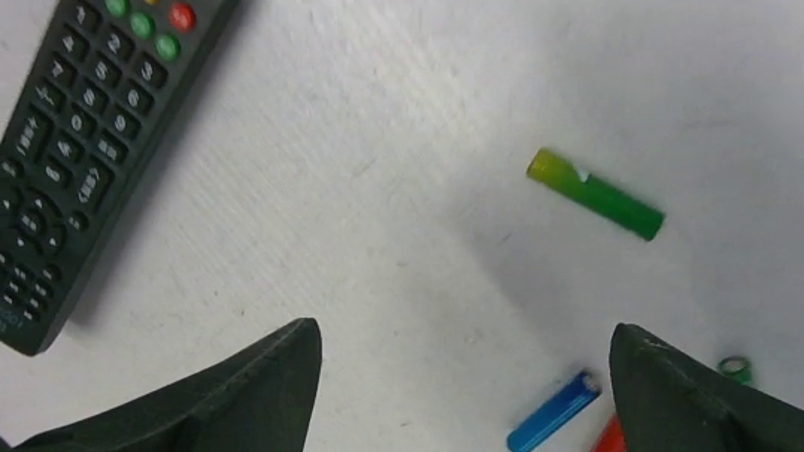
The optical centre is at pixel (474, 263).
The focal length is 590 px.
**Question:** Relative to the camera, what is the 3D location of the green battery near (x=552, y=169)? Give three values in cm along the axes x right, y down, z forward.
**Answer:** 2.4, -2.9, 18.1

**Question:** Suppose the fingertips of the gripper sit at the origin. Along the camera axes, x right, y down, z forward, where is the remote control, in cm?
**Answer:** -9.8, -9.6, 2.9

